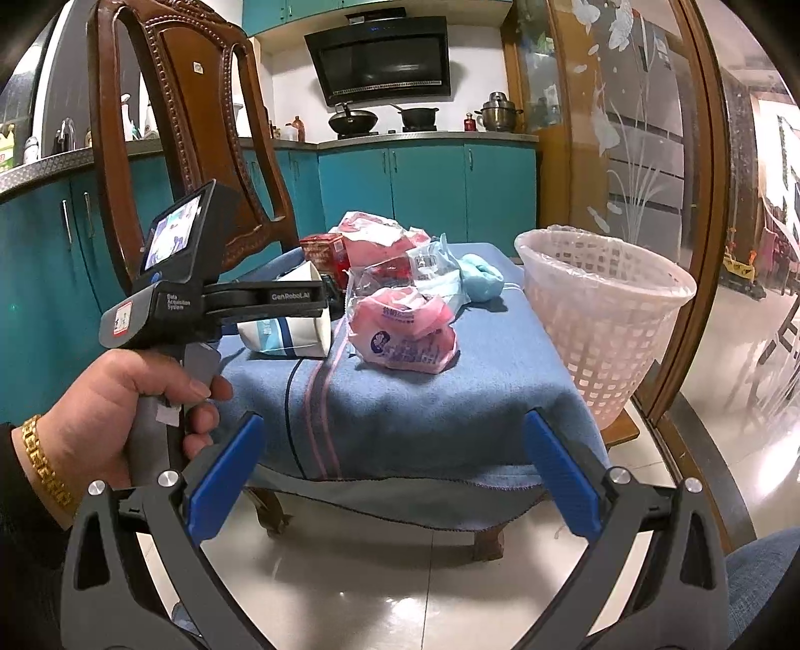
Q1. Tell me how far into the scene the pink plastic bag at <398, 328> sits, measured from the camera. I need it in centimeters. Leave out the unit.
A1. 22.9

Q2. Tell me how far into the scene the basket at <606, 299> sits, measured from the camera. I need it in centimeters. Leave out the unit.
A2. 26.5

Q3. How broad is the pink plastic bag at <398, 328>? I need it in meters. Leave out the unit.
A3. 0.086

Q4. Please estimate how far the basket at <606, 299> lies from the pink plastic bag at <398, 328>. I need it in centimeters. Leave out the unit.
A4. 22.2

